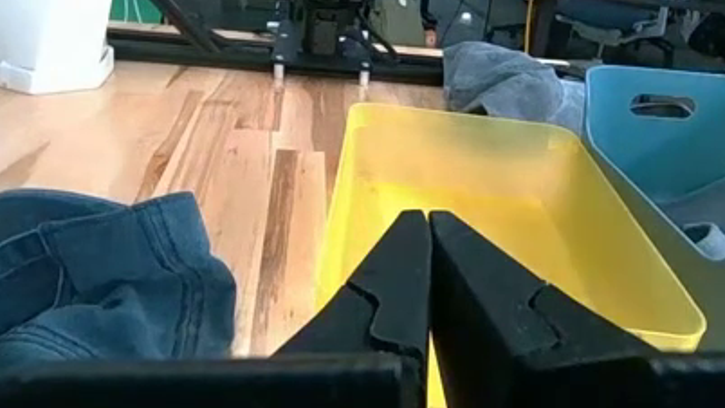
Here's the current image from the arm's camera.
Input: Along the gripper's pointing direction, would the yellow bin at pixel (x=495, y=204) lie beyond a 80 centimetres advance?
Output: No
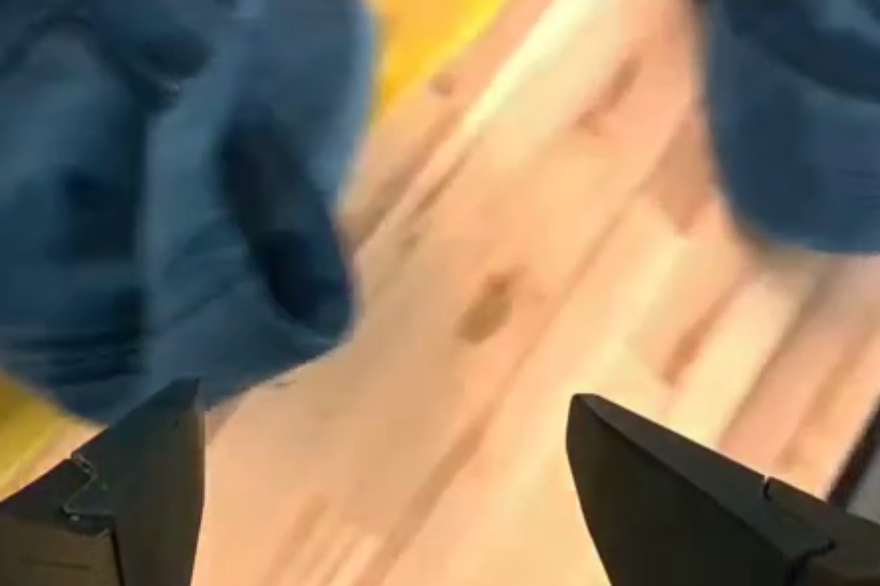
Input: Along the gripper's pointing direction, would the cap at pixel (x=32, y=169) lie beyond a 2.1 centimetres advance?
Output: Yes
